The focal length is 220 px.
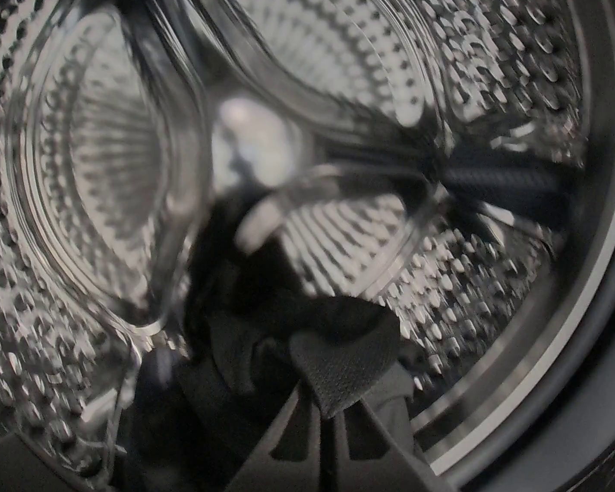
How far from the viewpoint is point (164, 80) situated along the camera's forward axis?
0.473ft

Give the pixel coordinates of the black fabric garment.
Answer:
(253,357)

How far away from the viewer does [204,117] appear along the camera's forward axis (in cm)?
16.6

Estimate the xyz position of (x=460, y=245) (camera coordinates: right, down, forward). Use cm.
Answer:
(20.5, -0.3, 26.2)

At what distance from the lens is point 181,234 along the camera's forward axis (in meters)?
0.198

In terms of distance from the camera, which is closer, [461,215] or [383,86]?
[383,86]

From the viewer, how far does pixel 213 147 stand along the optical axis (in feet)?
0.579

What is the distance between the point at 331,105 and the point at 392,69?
10.1cm

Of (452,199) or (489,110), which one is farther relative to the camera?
(452,199)

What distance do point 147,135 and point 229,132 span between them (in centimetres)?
7.5

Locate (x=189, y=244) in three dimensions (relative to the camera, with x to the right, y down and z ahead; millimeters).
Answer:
(-114, -2, 204)

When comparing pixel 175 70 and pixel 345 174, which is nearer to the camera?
pixel 175 70

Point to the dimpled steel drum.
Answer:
(79, 142)

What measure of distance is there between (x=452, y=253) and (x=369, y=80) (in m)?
0.240

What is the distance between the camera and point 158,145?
167mm

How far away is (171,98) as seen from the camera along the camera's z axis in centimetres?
15.4

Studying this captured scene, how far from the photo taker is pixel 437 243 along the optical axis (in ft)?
0.939

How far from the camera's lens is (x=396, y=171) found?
263 millimetres

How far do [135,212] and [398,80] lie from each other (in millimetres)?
319
